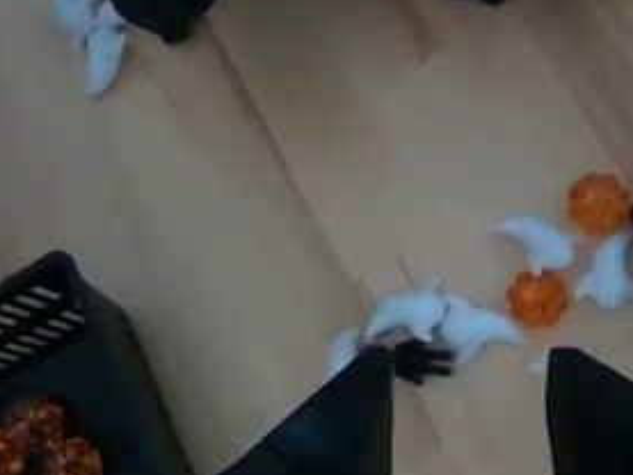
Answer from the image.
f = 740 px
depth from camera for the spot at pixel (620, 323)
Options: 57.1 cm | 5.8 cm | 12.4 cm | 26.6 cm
26.6 cm
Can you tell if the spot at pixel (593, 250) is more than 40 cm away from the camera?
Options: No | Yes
No
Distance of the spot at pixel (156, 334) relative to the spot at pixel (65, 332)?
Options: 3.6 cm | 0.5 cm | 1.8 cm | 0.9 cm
3.6 cm
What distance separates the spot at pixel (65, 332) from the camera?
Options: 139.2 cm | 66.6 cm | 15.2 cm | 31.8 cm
31.8 cm
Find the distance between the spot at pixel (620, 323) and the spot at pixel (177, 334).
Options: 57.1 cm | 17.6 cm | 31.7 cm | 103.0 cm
17.6 cm
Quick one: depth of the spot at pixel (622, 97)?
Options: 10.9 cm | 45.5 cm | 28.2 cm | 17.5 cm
28.2 cm
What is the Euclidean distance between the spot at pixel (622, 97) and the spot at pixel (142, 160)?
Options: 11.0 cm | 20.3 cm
20.3 cm
